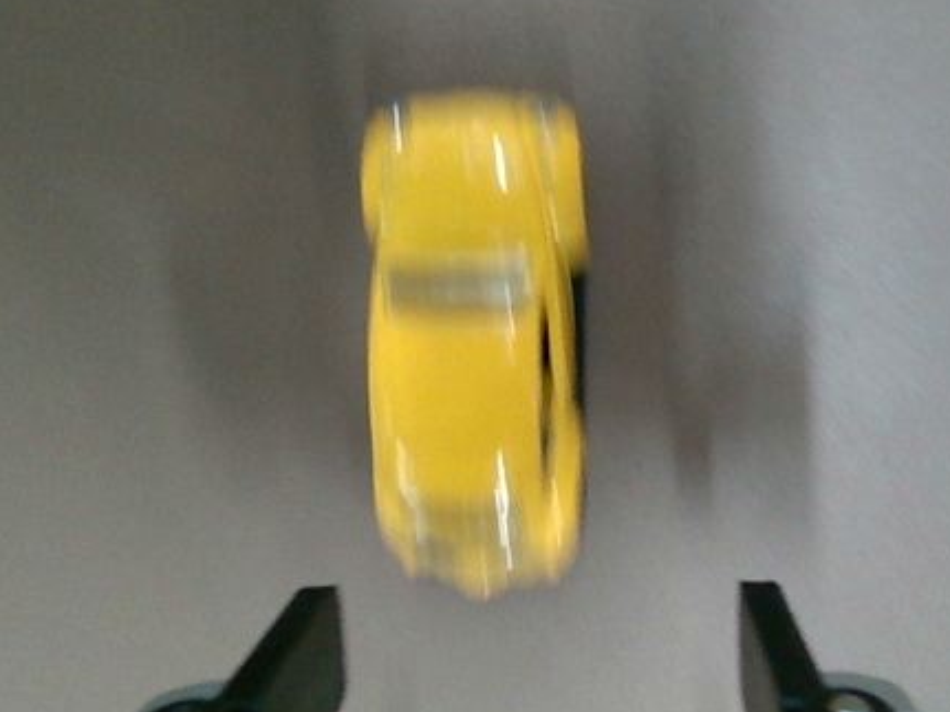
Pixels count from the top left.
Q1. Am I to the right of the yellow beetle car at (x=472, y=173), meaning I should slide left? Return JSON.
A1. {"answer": true}

